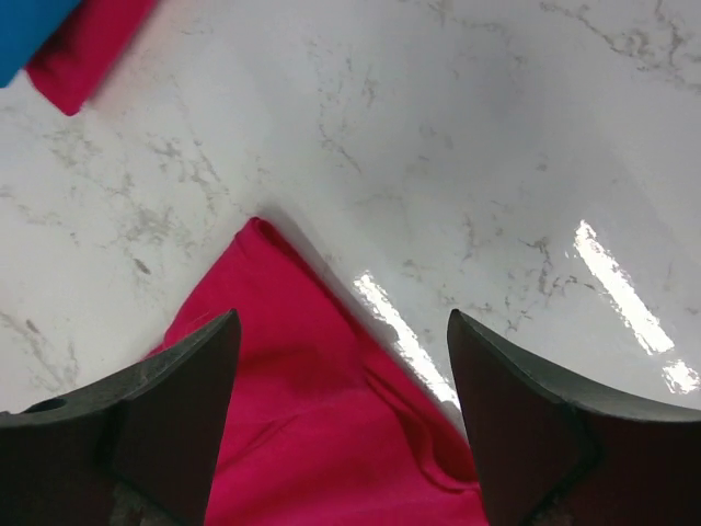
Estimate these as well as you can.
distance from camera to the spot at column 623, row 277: 0.164 metres
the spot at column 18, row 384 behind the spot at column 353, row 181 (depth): 0.140 metres
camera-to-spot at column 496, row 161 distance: 0.170 metres
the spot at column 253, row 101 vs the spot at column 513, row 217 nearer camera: the spot at column 513, row 217
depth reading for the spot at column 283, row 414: 0.234 metres
